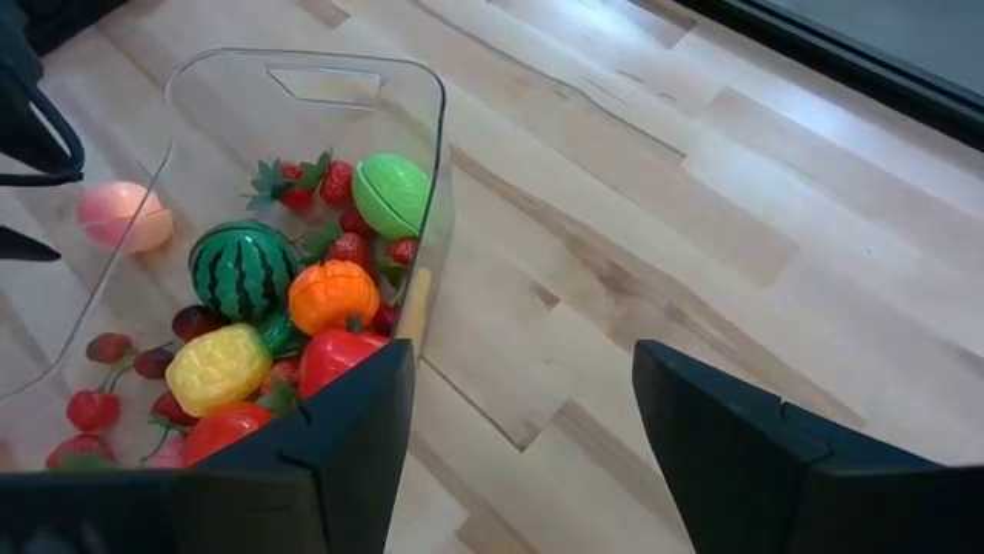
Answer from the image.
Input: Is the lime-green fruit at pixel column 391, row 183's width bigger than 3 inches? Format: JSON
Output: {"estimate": false}
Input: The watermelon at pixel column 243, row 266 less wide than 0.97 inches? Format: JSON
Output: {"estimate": false}
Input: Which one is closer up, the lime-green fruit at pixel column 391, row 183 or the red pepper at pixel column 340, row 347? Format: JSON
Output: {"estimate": "red pepper"}
